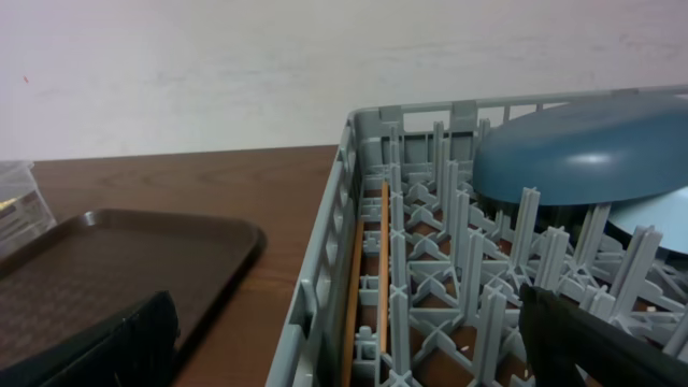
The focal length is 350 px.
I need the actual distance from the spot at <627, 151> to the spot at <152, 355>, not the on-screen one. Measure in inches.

Best guess: 12.6 in.

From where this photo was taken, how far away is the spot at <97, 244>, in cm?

The camera is 44.1 cm from the spot at <97, 244>.

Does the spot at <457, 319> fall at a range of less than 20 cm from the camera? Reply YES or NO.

NO

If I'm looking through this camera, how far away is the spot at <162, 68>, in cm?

The camera is 60.2 cm from the spot at <162, 68>.

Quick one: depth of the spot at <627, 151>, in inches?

I'd say 10.1 in.

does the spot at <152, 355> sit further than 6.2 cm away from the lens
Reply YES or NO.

YES

